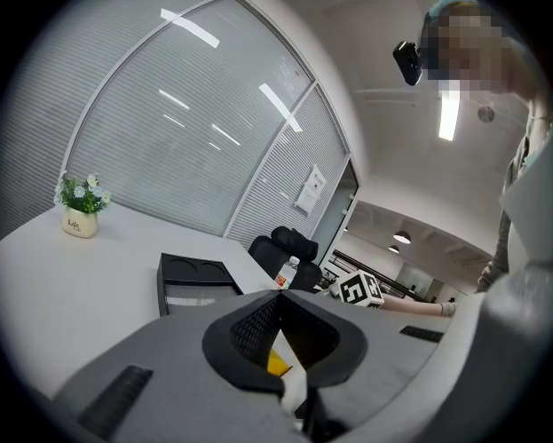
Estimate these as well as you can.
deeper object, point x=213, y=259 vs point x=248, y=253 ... Point x=248, y=253.
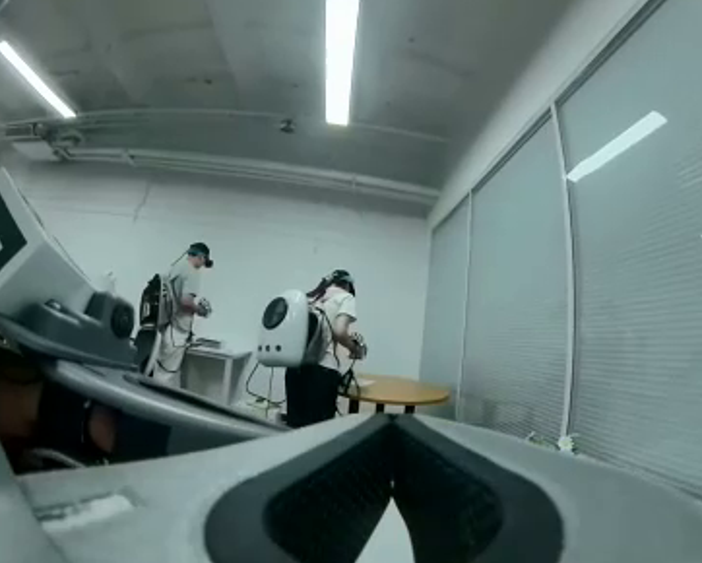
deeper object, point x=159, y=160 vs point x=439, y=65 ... Point x=159, y=160.
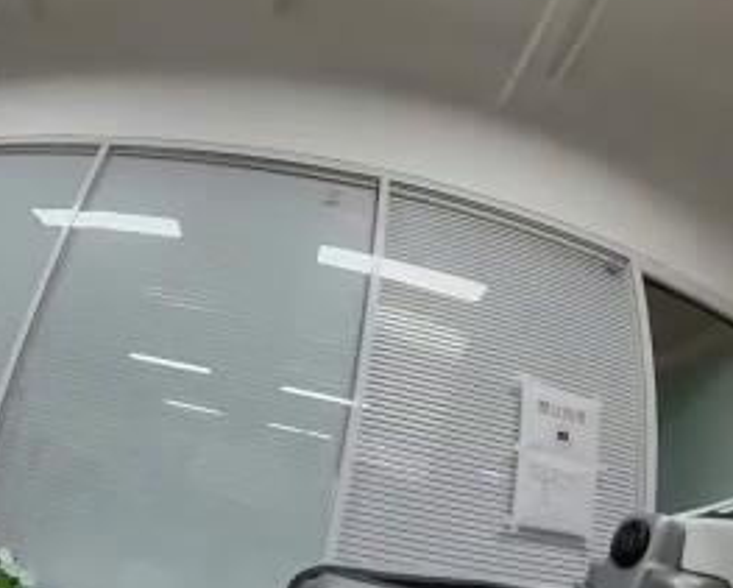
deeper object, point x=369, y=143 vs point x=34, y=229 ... Point x=369, y=143.
